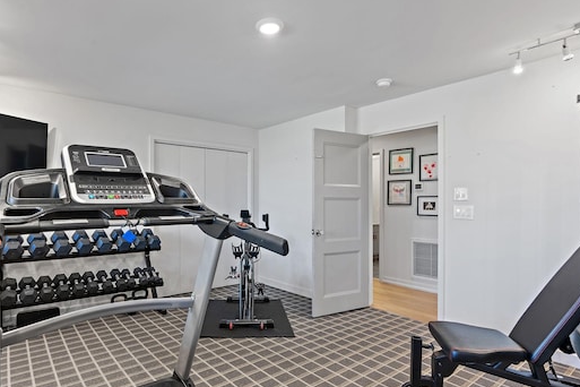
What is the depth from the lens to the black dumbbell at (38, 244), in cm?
277.2
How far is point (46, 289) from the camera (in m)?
3.234
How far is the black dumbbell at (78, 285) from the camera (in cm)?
337.3
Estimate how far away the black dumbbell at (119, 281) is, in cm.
363.5
